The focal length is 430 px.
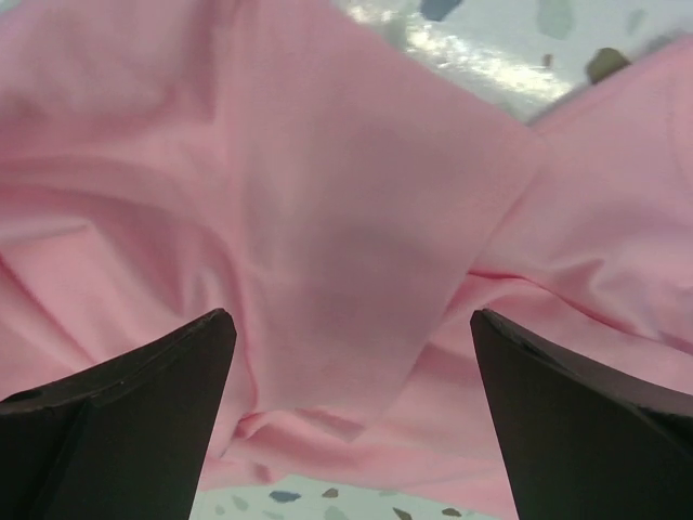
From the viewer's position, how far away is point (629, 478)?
6.6 cm

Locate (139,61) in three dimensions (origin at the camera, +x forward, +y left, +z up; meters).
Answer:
(0.162, 0.083, 0.079)

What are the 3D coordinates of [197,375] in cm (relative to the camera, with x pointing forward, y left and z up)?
(11.7, 4.3, -3.0)

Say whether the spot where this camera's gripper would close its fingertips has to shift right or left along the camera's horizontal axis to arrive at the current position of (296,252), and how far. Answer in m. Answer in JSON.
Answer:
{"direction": "left", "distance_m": 0.026}

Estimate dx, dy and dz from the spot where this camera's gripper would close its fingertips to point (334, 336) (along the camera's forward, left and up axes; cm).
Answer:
(5.9, 0.9, -1.6)

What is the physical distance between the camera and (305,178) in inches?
7.13

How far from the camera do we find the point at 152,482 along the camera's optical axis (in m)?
0.092

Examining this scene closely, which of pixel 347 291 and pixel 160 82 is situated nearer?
pixel 160 82

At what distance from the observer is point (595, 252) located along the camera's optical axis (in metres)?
0.193

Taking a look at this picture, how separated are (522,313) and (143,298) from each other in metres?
0.181

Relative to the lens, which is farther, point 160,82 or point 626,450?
point 160,82

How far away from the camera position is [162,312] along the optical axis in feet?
0.657

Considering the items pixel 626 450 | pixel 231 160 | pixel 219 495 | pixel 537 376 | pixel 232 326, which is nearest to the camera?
pixel 626 450

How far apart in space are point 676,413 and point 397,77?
5.58 inches

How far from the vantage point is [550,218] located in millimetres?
186

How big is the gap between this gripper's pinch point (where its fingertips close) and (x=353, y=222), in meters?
0.055

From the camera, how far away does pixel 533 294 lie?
20.3 cm

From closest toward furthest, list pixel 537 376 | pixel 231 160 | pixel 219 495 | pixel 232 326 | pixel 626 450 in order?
pixel 626 450 < pixel 537 376 < pixel 232 326 < pixel 231 160 < pixel 219 495

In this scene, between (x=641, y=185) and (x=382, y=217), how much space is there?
111 millimetres

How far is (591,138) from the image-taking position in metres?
0.171

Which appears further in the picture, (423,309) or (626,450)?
(423,309)

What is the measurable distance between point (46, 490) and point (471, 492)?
0.845 ft

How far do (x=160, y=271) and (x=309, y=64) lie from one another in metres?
0.115

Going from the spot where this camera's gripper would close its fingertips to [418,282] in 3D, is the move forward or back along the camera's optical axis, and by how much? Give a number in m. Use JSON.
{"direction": "forward", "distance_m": 0.052}

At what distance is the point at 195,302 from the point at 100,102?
95mm

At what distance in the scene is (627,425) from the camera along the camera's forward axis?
6.6 centimetres

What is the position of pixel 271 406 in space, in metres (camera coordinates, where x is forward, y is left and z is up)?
(0.192, 0.038, -0.063)
